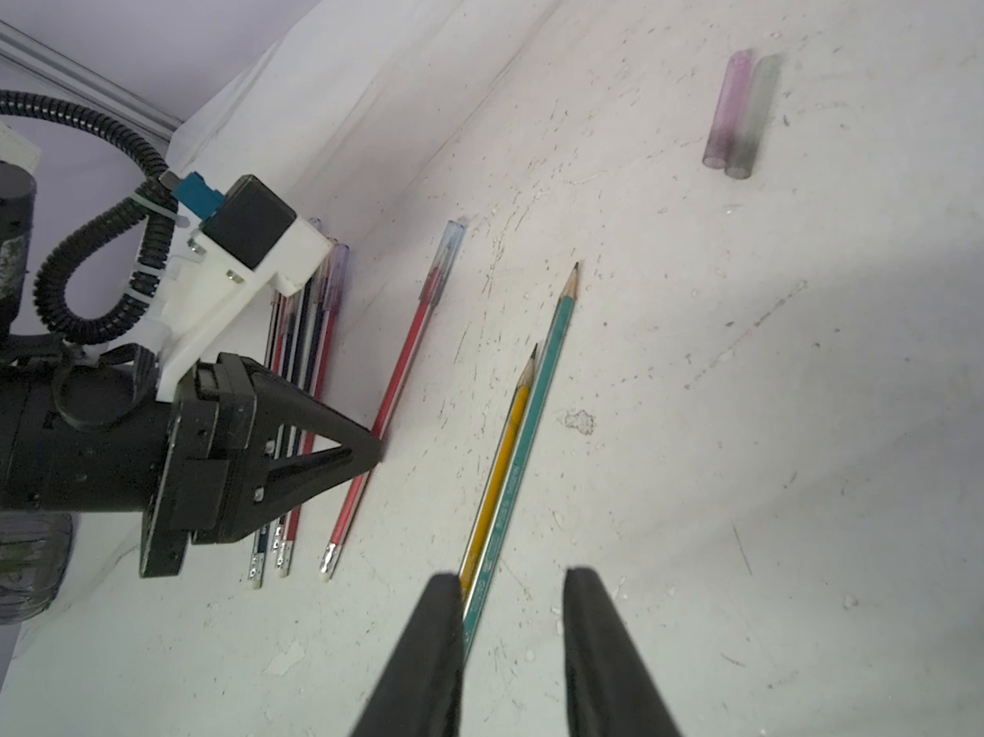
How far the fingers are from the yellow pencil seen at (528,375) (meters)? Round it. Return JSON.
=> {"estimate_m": 0.15}
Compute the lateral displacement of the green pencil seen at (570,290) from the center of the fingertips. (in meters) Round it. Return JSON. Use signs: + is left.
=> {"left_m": -0.03}
